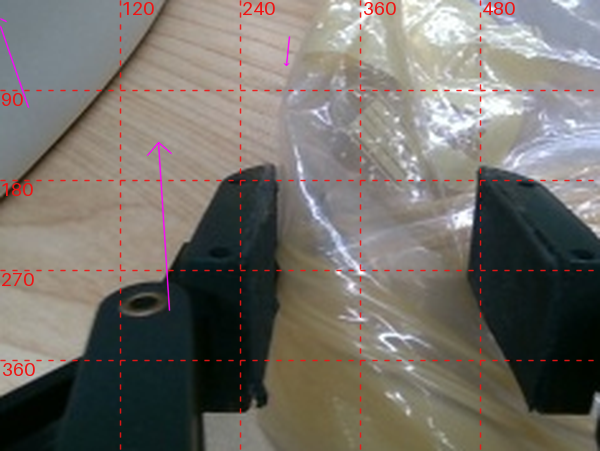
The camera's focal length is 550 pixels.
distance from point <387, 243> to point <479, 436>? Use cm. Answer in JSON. {"estimate_cm": 3.6}
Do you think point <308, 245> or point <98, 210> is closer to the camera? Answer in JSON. {"estimate": "point <308, 245>"}
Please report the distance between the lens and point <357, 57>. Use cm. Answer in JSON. {"estimate_cm": 11.9}
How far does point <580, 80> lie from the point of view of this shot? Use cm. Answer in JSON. {"estimate_cm": 10.6}
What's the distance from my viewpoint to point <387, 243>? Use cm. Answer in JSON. {"estimate_cm": 9.7}
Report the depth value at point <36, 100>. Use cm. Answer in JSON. {"estimate_cm": 12.3}
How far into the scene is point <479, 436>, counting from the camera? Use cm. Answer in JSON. {"estimate_cm": 9.3}
